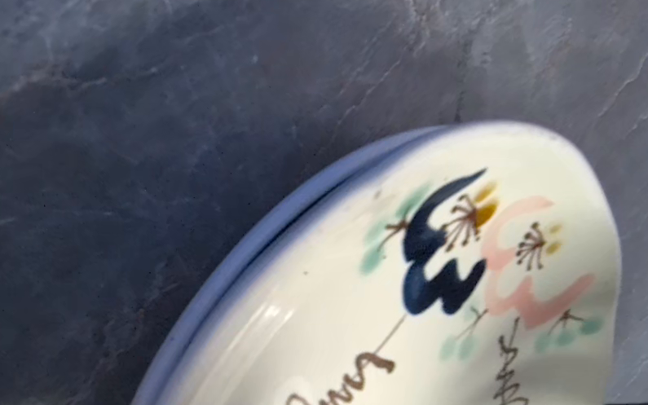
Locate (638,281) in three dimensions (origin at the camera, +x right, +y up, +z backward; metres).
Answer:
(0.149, -0.040, -0.306)

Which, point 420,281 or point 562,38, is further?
point 562,38

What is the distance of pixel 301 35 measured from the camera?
146mm

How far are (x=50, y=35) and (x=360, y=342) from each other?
0.304ft

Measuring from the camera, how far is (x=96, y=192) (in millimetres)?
115

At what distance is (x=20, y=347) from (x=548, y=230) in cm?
14.2

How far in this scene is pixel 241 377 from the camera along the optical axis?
0.341ft

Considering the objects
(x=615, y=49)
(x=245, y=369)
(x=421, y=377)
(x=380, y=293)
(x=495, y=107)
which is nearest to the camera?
(x=245, y=369)

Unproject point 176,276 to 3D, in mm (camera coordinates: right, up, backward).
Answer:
(-36, -17, -131)

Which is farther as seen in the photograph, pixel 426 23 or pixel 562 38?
pixel 562 38

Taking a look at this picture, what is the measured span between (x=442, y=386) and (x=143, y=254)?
0.096 metres

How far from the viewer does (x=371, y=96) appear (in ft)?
0.543

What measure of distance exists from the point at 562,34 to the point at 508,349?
103mm

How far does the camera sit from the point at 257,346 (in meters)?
0.105

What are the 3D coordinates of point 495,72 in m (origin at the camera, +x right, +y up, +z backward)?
(0.051, 0.036, -0.200)

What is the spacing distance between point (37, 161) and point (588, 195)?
0.144 m

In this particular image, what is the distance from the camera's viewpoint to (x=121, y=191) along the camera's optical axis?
11.9 cm

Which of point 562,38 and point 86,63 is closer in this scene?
point 86,63

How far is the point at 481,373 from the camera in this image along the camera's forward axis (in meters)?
0.178

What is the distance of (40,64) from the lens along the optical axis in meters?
0.105

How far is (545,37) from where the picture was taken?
214mm

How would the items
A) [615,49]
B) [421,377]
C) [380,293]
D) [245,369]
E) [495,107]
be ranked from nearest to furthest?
[245,369], [380,293], [421,377], [495,107], [615,49]

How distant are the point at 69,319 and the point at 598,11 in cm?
20.7
